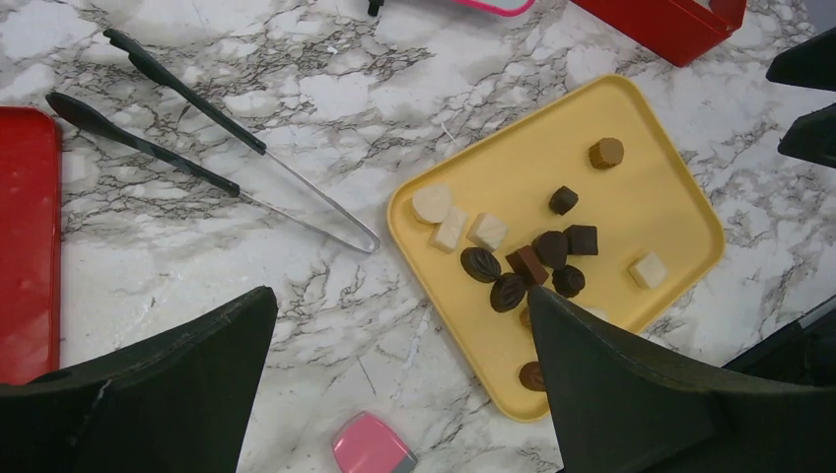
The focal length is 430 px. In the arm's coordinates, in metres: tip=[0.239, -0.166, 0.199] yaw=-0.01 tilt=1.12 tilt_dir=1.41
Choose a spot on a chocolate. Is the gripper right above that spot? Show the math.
Chocolate: pixel (552, 248)
Where the gripper would land: (340, 320)
Error right in the picture ≈ 0.172 m
Error up in the picture ≈ 0.060 m
Picture right, in the arm's axes = (cos(yaw), sin(yaw)) = (cos(-0.01), sin(-0.01)) = (1.000, -0.010)
Picture up, in the arm's axes = (-sin(yaw), cos(yaw)) = (0.010, 1.000)
Move = error right × picture right + error up × picture up = 0.172 × (1.000, -0.010) + 0.060 × (0.010, 1.000) = (0.173, 0.058) m
Goal = tip + move = (0.239, -0.166) + (0.173, 0.058) = (0.412, -0.108) m
Distance to move = √(0.173² + 0.058²) = 0.182 m
Lined up (within 0.02 m)? 0.182 ≥ 0.02, so no
